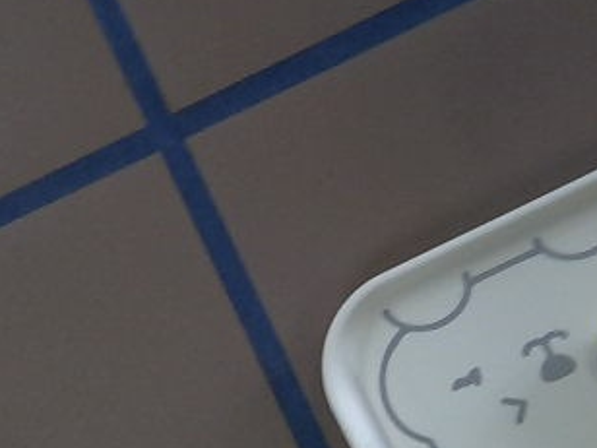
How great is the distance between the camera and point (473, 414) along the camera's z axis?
0.30 metres

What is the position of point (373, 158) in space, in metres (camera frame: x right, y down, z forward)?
(0.025, -0.022, 0.310)

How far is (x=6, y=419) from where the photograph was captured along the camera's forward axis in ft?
1.04

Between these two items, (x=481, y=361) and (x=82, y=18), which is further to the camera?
(x=82, y=18)

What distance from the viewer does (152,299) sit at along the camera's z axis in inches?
12.38

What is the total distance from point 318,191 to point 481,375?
0.08 m

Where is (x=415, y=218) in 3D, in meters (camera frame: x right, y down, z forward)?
(0.039, -0.002, 0.307)

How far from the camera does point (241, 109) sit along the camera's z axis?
0.32 m

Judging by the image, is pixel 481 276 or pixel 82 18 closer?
pixel 481 276

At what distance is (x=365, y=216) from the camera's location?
0.31m

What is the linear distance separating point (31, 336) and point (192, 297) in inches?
2.38

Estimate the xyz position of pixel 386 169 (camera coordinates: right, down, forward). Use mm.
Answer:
(30, -18, 309)

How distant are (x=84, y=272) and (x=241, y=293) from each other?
0.06 m

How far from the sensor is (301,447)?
0.31 m

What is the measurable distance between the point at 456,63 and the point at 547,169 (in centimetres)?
4.7

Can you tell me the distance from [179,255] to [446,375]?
0.331 feet

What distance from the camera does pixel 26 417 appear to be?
31.7 centimetres

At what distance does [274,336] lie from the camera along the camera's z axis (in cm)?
31.0

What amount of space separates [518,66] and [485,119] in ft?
0.07

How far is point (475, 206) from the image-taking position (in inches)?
12.03
